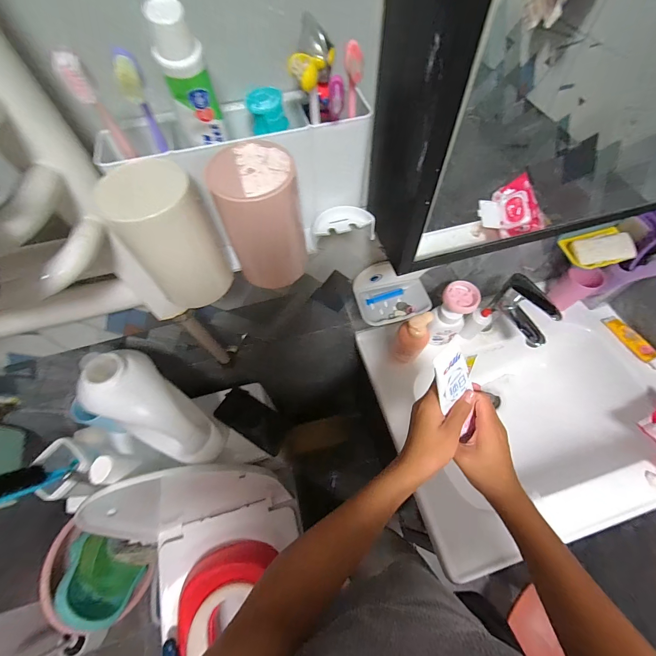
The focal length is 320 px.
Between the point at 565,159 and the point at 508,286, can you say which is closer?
the point at 508,286

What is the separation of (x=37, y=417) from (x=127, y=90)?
672 millimetres

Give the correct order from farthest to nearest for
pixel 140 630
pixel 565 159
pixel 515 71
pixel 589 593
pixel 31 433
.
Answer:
pixel 140 630 > pixel 515 71 > pixel 565 159 > pixel 31 433 > pixel 589 593

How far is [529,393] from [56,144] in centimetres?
91.3

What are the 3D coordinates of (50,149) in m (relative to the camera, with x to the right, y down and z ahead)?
(-0.194, -0.125, 0.221)

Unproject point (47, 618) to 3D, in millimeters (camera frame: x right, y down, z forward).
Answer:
(-764, 792, 862)

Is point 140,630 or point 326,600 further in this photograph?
point 140,630

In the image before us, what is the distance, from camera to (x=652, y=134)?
1.904 feet

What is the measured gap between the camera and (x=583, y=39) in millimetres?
646

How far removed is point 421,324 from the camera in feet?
1.829

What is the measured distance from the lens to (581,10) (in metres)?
0.635

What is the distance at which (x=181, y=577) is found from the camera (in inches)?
30.59

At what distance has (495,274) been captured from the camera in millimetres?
667

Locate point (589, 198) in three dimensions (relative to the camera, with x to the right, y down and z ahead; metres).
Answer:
(0.589, -0.291, 0.711)

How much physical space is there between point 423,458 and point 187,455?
375 millimetres

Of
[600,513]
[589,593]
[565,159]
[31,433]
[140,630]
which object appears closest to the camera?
[589,593]

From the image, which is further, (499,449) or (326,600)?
(499,449)

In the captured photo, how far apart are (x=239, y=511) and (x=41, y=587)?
0.565m

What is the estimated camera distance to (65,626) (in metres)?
0.878

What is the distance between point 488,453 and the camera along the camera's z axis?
360mm

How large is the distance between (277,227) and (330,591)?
36.2cm

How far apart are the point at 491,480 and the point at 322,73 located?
0.423 meters

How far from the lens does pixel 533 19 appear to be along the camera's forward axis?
27.51 inches
